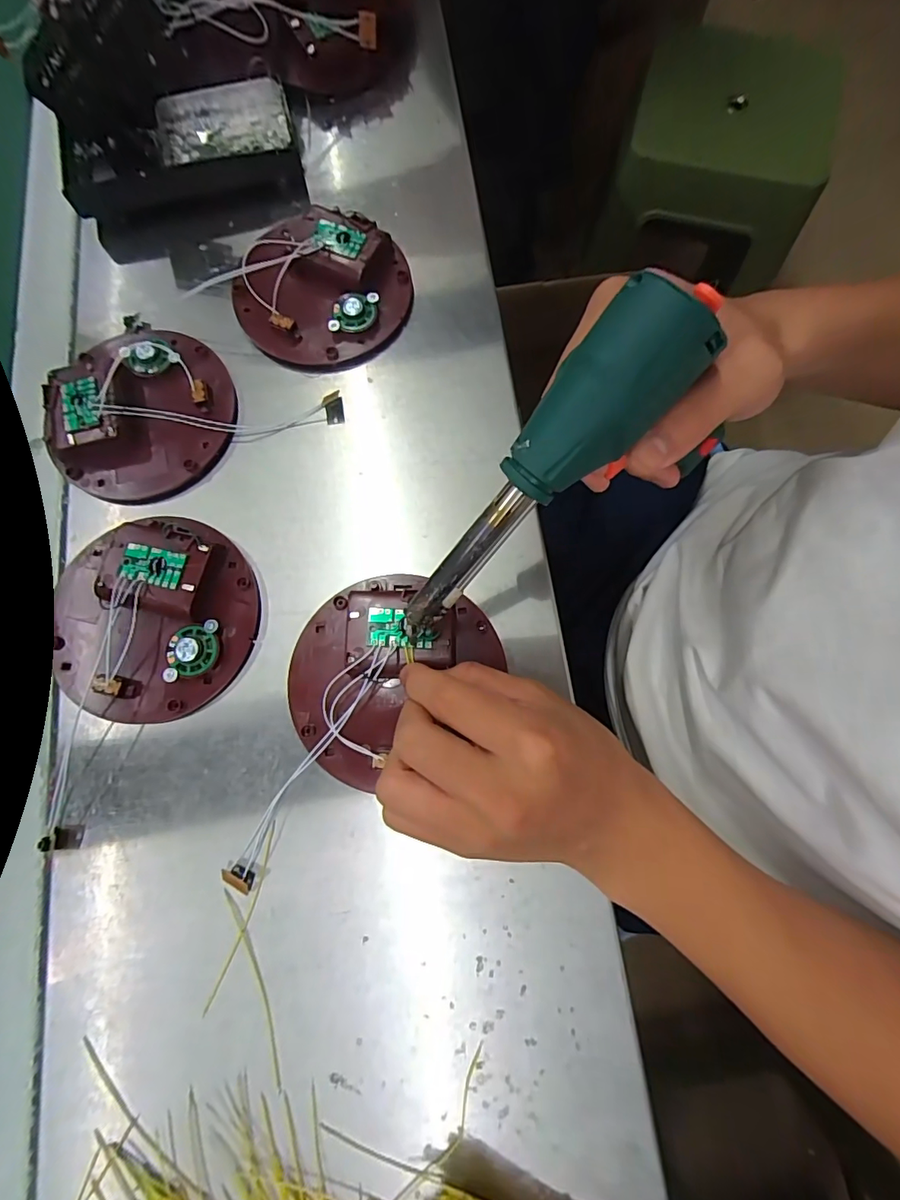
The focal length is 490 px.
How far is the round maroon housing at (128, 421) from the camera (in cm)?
31.8
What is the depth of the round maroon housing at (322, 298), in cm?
33.2
